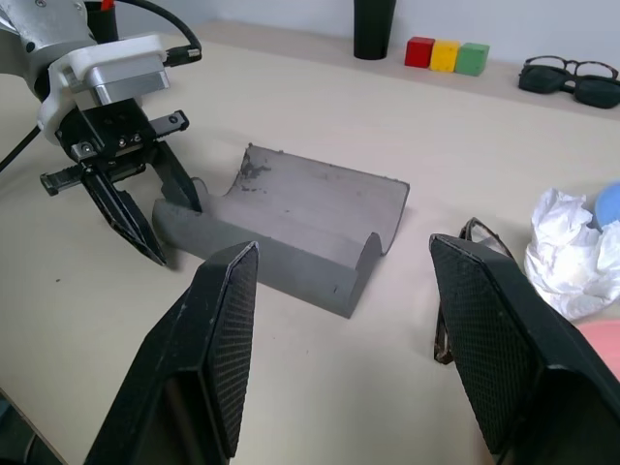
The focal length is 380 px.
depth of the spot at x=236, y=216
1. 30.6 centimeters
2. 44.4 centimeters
1
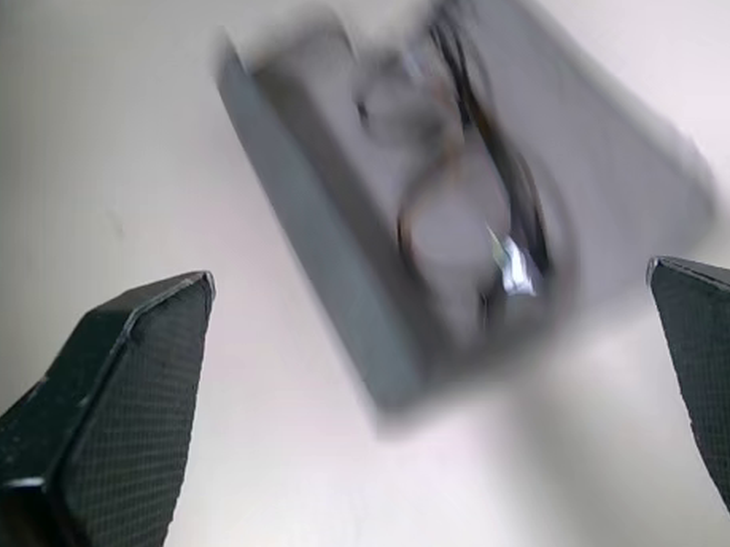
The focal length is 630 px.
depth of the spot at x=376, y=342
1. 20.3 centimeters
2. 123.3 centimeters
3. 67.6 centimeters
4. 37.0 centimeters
1
